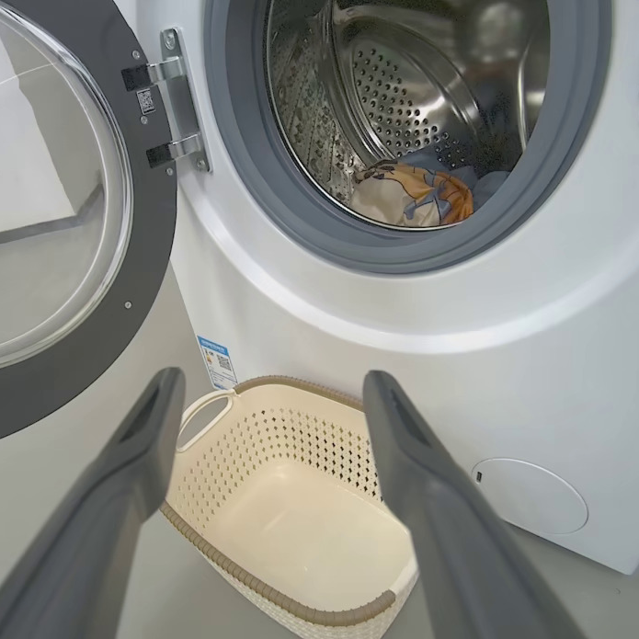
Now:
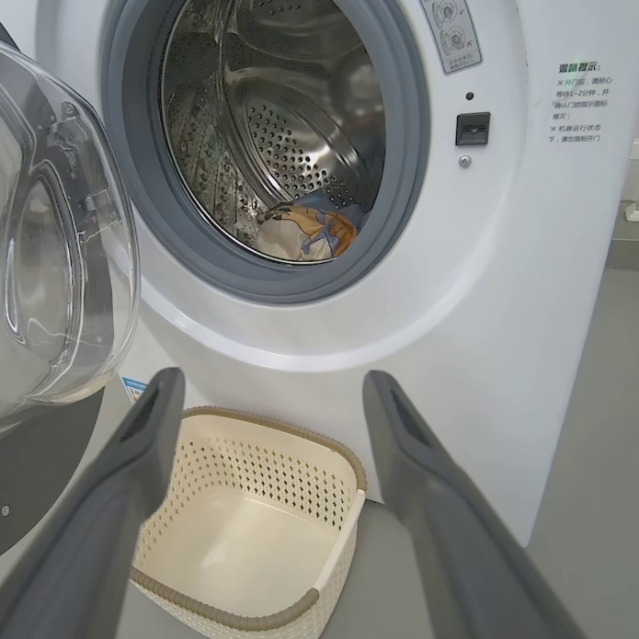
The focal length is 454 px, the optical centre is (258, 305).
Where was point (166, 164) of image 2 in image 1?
[265, 109]
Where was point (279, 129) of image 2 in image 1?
[388, 77]
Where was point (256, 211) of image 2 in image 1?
[352, 169]
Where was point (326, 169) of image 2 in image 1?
[437, 125]
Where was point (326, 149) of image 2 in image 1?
[441, 101]
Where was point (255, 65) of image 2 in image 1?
[368, 2]
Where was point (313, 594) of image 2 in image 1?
[389, 596]
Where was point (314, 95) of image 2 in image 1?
[436, 37]
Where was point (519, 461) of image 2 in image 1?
out of view
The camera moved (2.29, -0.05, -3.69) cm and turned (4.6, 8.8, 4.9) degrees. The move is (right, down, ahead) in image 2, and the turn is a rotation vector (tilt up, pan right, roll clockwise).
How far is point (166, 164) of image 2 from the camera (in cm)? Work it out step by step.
Same point in image 1: (265, 109)
Lens distortion: small
With the camera's turn undone = (265, 109) rotated by (-4.6, -8.8, -4.9) degrees = (181, 152)
Disparity in x = 181 - 166 = 15 px
Pixels from centre = 181 - 258 = -77 px
Depth = (focal length * move right - pixels from centre * move ahead) / disparity = (454 * 2.29 - (-77) * (-3.69)) / 15 = (1039.66 - 284.13) / 15 = 755.53 / 15 = 50.4 cm
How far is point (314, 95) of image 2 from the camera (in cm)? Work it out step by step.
Same point in image 1: (436, 37)
Lens distortion: small
With the camera's turn undone = (436, 37) rotated by (-4.6, -8.8, -4.9) degrees = (334, 84)
Disparity in x = 334 - 314 = 20 px
Pixels from centre = 334 - 258 = 76 px
Depth = (focal length * move right - pixels from centre * move ahead) / disparity = (454 * 2.29 - 76 * (-3.69)) / 20 = (1039.66 - (-280.44)) / 20 = 1320.1 / 20 = 66.0 cm
